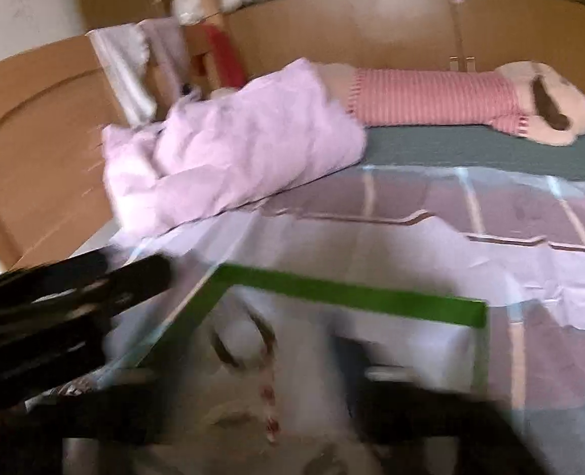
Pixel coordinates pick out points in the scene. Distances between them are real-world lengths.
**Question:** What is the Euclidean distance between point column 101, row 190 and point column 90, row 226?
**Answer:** around 3.3 inches

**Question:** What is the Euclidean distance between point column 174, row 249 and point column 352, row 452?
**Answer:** around 16.8 inches

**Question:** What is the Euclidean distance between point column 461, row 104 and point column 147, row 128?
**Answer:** around 33.0 inches

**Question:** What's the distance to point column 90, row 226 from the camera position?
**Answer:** around 22.4 inches

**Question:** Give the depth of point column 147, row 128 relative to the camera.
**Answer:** around 25.6 inches

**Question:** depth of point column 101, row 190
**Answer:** around 23.3 inches

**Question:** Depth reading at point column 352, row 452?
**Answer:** around 8.3 inches

